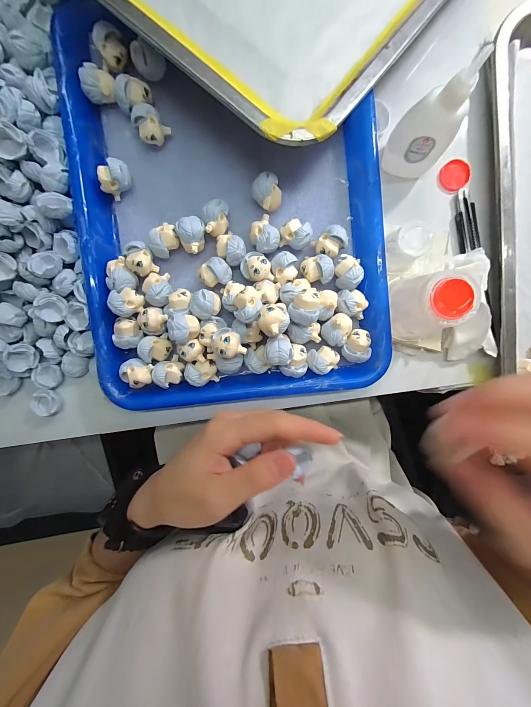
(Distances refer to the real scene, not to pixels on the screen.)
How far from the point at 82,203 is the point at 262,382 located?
21.1 cm

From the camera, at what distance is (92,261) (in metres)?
0.231

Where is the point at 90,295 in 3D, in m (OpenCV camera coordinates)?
(-0.146, -0.048, 0.234)

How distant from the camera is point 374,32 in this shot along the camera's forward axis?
0.217 metres

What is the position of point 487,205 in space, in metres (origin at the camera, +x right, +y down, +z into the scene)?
(0.201, -0.134, 0.254)

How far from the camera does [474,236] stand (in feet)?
0.823

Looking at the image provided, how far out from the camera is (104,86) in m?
0.223

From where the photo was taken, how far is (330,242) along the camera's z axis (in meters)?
0.232

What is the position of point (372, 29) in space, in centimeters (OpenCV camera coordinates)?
(8.2, -25.0, 21.6)

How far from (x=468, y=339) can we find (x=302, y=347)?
0.484 feet

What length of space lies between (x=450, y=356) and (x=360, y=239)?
0.448 ft

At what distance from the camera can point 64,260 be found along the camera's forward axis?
0.236m

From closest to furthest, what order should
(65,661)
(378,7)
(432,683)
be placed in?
(432,683)
(65,661)
(378,7)

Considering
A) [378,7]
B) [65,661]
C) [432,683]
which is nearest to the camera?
[432,683]

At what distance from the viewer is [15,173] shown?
0.724ft

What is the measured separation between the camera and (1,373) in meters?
0.253

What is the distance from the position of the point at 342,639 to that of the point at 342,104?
0.327 metres

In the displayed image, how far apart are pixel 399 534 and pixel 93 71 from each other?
0.420 meters

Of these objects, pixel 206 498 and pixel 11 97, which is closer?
pixel 206 498

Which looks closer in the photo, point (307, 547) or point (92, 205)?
point (307, 547)

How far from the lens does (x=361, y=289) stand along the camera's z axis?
24.8 centimetres

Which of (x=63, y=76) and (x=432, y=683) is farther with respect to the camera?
(x=63, y=76)

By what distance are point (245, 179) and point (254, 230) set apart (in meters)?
0.056
